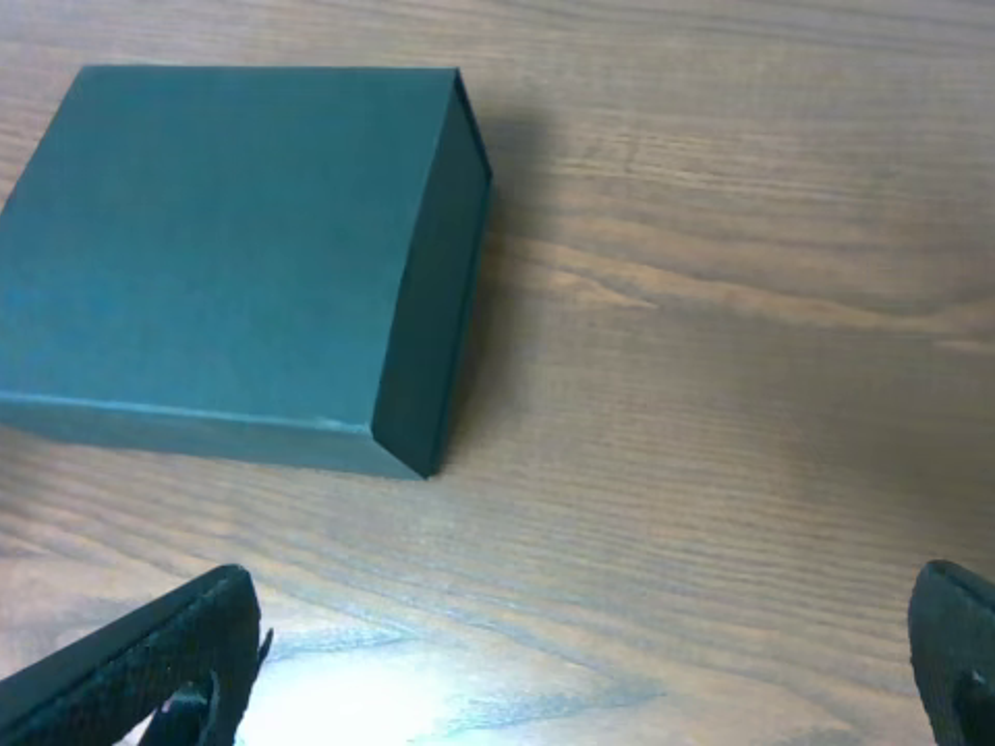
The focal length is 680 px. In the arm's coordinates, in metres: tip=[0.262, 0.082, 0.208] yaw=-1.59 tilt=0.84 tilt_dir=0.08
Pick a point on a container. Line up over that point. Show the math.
Container: at (208, 262)
Spot straight below the gripper: (626, 644)
Error right in the image ≈ -0.170 m
Error up in the image ≈ 0.147 m
Image right, in the arm's axes = (cos(yaw), sin(yaw)) = (cos(-1.59), sin(-1.59)) = (-0.019, -1.000)
Image up, in the arm's axes = (-sin(yaw), cos(yaw)) = (1.000, -0.019)
Move = error right × image right + error up × image up = -0.170 × (-0.019, -1.000) + 0.147 × (1.000, -0.019) = (0.150, 0.167) m
Target = tip + move = (0.262, 0.082) + (0.150, 0.167) = (0.412, 0.249) m
Distance to move = √(0.150² + 0.167²) = 0.224 m
Lined up before the move (within 0.02 m)? 0.224 ≥ 0.02, so no
